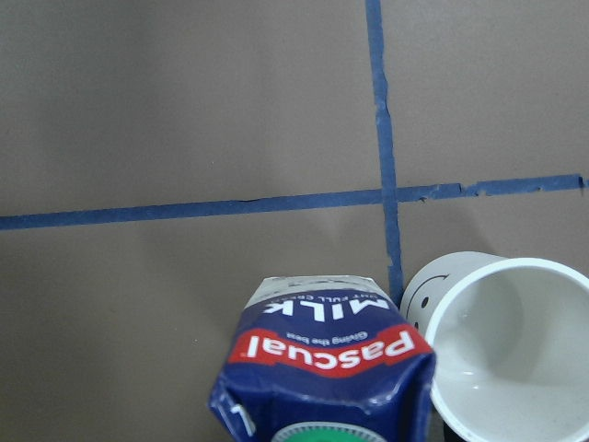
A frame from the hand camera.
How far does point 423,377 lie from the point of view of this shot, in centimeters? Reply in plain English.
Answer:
Point 423,377 lies at roughly 13.7 cm from the camera.
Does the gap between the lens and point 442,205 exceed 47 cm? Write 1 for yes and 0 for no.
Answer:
0
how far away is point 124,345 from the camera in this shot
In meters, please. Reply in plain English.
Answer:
In camera coordinates, point 124,345 has a depth of 0.298 m.
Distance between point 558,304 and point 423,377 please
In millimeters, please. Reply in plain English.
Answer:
Taking depth into account, point 558,304 and point 423,377 are 140 mm apart.
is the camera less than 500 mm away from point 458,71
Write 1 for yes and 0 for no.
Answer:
1
